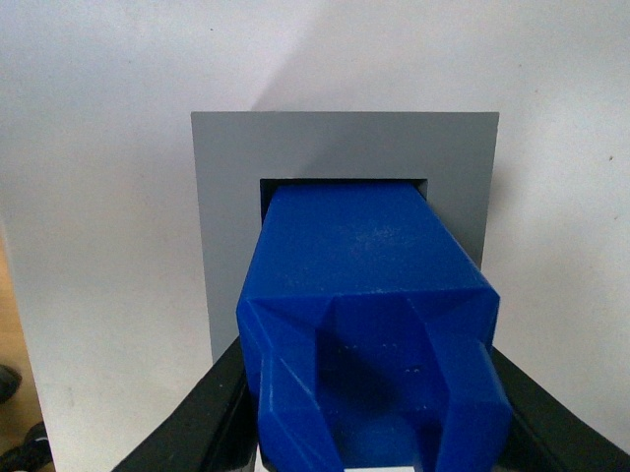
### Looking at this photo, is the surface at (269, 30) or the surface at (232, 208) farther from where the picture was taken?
the surface at (269, 30)

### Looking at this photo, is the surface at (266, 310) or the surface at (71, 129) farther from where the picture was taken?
the surface at (71, 129)

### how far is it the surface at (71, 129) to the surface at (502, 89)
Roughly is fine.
218mm

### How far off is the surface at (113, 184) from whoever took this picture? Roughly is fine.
203mm

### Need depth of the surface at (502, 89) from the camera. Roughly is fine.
195mm

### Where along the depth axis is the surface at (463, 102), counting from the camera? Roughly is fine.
196mm

